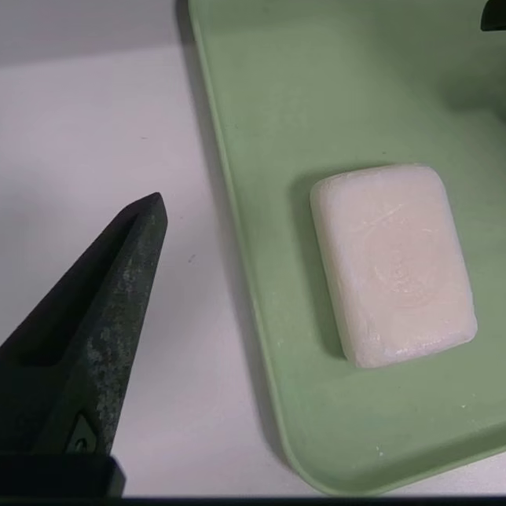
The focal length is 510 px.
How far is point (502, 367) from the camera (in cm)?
25.0
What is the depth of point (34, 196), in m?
0.227
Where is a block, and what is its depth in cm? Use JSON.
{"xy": [396, 262], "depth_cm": 22.1}
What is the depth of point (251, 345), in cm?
23.2
